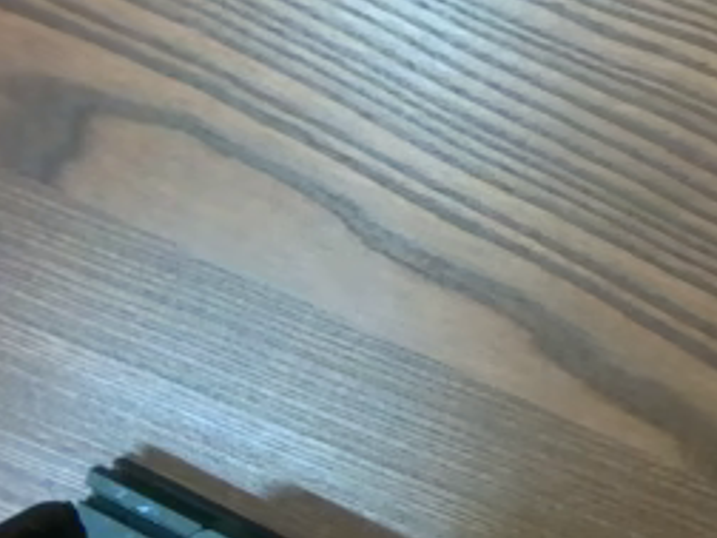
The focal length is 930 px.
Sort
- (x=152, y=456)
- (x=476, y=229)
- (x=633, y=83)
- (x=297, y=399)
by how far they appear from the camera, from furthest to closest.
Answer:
(x=152, y=456) > (x=297, y=399) > (x=476, y=229) > (x=633, y=83)

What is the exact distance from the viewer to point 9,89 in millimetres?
403

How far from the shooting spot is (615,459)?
0.312 metres

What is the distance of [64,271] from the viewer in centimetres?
39.4

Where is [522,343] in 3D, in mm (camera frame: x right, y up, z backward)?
(58, -26, -324)

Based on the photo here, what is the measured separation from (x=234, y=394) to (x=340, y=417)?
0.043m

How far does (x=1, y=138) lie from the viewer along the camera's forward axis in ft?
1.328

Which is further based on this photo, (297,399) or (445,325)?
(297,399)

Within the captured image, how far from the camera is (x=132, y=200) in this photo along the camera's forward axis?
1.255 ft

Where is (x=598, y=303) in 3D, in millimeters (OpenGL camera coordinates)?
(84, -12, -314)

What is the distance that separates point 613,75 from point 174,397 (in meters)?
0.205

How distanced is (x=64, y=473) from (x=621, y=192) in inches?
9.60

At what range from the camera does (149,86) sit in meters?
0.380

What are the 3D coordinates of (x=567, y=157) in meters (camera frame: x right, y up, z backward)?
(0.074, 0.039, -0.317)

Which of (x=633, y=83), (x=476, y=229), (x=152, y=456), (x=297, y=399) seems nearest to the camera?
(x=633, y=83)

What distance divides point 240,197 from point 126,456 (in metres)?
0.110

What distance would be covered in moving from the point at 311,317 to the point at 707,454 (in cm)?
15.1

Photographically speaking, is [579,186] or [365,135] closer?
[579,186]

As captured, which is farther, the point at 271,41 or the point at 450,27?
the point at 271,41

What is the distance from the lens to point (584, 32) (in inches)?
12.37

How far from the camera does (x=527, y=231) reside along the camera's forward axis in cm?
32.3

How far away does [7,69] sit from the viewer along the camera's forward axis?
40.4cm

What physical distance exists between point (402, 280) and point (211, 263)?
0.076 metres
